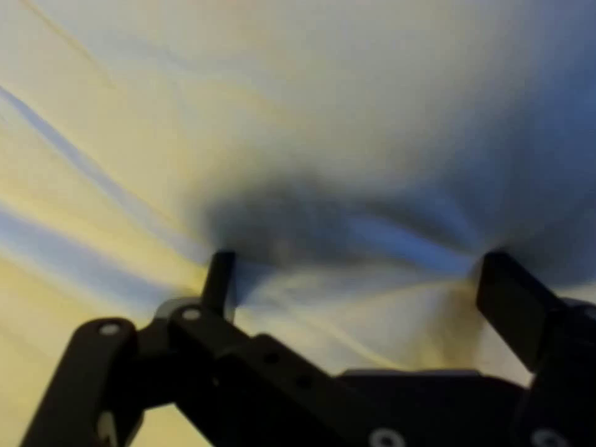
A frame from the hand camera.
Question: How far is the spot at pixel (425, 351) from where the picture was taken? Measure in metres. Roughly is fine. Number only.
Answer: 0.17

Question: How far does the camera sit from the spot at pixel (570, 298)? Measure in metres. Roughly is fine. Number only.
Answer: 0.16

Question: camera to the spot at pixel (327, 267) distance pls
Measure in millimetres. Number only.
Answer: 166

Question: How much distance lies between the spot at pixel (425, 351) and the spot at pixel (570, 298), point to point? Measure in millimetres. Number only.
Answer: 51

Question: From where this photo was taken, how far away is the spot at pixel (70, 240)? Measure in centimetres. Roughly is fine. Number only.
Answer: 17

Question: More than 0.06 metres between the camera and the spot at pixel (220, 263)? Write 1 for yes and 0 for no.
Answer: 1

